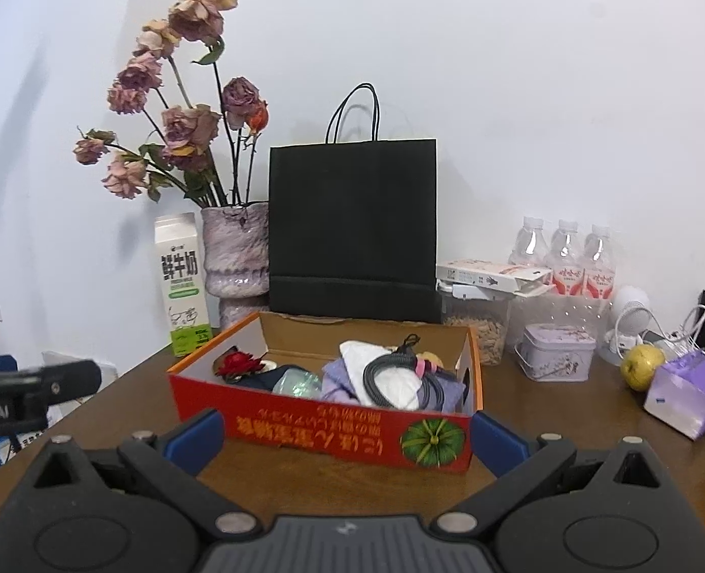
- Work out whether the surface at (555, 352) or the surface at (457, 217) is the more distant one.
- The surface at (457, 217).
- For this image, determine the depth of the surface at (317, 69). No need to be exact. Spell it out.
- Fifty-nine centimetres.
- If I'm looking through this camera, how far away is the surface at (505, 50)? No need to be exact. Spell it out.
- Fifty-one centimetres.
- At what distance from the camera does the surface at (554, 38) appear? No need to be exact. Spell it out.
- Forty-eight centimetres.
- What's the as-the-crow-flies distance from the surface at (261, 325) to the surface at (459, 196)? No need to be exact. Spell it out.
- Thirty-eight centimetres.
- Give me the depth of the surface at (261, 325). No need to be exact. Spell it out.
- Fifty-eight centimetres.
